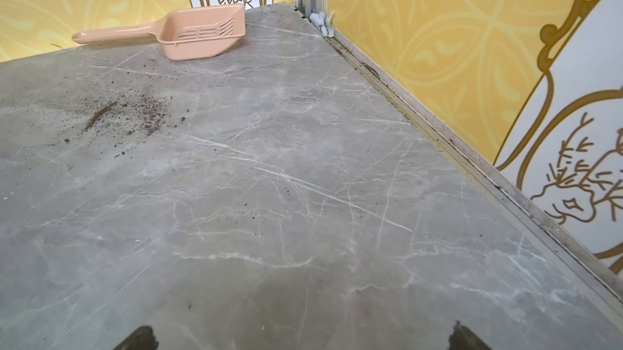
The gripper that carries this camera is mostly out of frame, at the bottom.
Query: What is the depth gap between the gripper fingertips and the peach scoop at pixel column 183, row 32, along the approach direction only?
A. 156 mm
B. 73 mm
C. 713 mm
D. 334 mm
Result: D
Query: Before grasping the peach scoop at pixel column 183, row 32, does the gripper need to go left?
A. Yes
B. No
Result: A
